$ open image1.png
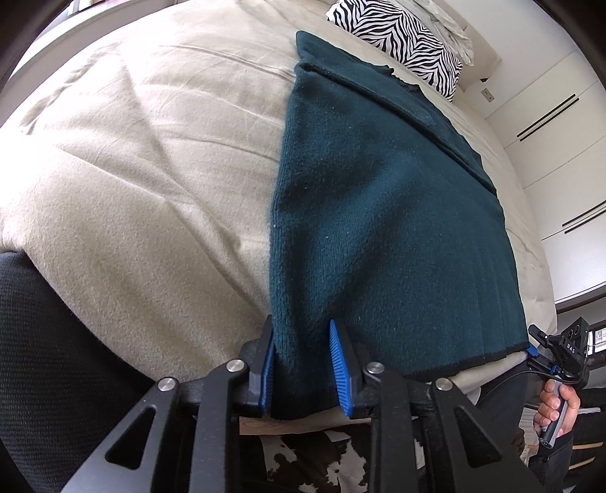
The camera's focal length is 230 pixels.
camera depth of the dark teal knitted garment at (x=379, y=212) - 17 cm
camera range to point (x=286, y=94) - 18 cm
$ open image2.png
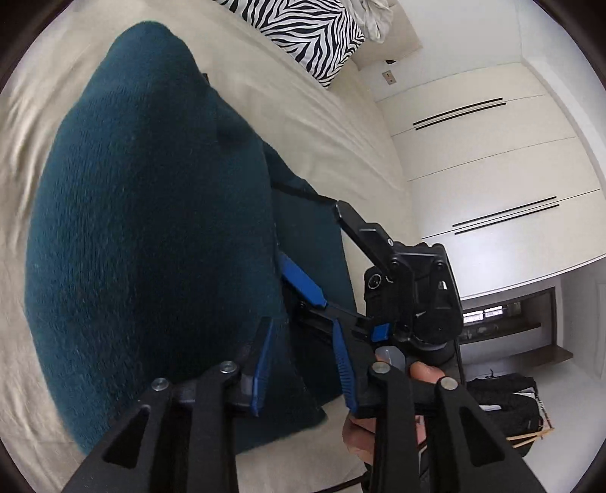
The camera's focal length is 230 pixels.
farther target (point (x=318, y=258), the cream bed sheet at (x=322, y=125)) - the cream bed sheet at (x=322, y=125)
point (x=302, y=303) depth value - 19 cm
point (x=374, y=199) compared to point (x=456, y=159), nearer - point (x=374, y=199)
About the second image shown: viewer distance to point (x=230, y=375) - 7 cm
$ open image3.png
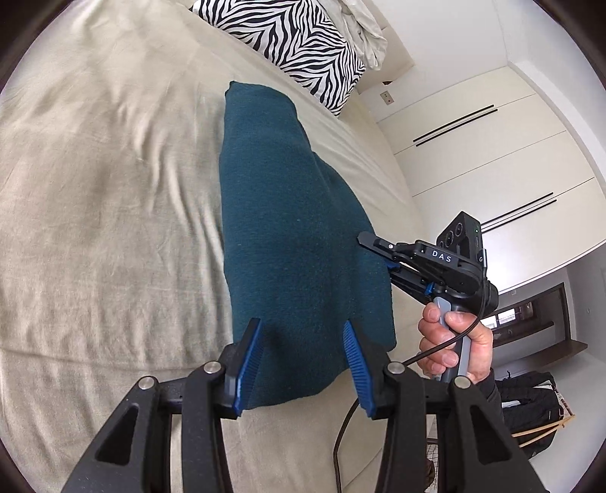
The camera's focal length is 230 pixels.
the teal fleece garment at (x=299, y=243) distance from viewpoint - 16 cm
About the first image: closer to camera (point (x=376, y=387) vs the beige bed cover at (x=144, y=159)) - point (x=376, y=387)
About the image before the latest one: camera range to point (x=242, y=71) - 22 cm
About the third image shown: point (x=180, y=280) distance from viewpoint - 14 cm
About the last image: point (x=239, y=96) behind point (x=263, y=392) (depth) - 7 cm
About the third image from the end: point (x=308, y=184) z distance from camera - 15 cm
